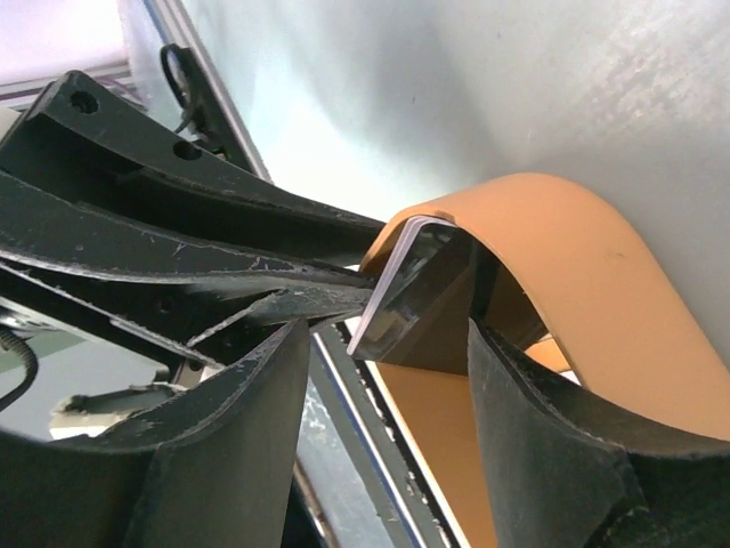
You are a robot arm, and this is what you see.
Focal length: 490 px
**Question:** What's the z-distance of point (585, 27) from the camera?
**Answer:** The depth is 4.3 inches.

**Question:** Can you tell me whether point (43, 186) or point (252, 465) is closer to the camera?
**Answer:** Looks like point (252, 465).

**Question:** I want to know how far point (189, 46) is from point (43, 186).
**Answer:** Estimated: 10.6 inches.

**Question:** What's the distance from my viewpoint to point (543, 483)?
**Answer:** Looks like 3.0 inches.

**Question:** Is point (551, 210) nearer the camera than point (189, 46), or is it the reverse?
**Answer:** Point (551, 210) sits closer.

